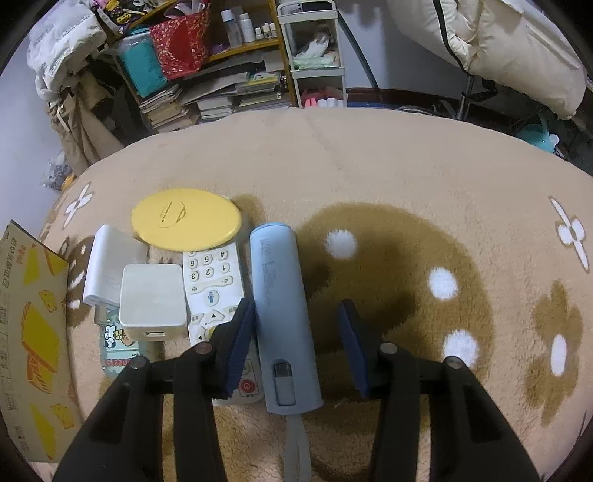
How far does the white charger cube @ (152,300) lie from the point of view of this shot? around 11.8 cm
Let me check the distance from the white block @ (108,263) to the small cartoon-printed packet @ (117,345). around 6.1 cm
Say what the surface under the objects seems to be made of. It seems to be made of a soft, fuzzy fabric, like a plush blanket.
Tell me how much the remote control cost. Can't tell from the photo.
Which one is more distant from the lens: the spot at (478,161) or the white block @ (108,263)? the spot at (478,161)
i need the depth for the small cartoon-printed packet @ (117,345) around 11.6 cm
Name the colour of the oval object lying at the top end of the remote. Yellow.
